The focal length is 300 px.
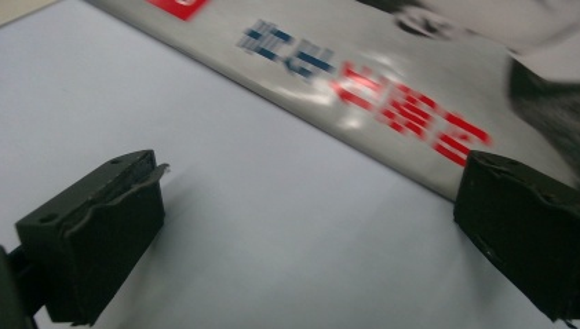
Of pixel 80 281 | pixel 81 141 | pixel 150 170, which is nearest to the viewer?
pixel 80 281

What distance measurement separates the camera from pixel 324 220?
0.322 ft

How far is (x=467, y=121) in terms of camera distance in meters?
0.110

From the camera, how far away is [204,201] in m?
0.100

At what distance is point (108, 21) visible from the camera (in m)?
0.130

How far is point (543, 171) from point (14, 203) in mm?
181

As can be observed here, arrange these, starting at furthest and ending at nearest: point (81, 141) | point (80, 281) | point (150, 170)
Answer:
1. point (81, 141)
2. point (150, 170)
3. point (80, 281)

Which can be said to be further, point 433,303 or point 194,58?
point 194,58

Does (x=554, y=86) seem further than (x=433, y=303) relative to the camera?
Yes

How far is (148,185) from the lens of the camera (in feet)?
0.250

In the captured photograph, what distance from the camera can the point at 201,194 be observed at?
0.330 feet

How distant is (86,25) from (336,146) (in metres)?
0.121

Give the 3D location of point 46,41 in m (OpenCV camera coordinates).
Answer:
(-0.103, -0.052, 0.125)

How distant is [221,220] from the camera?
3.84 inches

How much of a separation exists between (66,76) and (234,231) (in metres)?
0.094

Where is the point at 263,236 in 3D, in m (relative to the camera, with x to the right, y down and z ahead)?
(-0.008, 0.023, 0.096)

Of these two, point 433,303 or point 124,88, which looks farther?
point 124,88

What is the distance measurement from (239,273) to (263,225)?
0.016 m

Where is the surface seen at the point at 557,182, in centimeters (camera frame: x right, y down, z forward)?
(6.2, 0.4, 6.9)

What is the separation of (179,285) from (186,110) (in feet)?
0.203

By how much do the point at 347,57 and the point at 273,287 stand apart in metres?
0.091

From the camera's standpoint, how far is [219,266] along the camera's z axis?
9.2 centimetres

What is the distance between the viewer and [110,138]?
108 mm
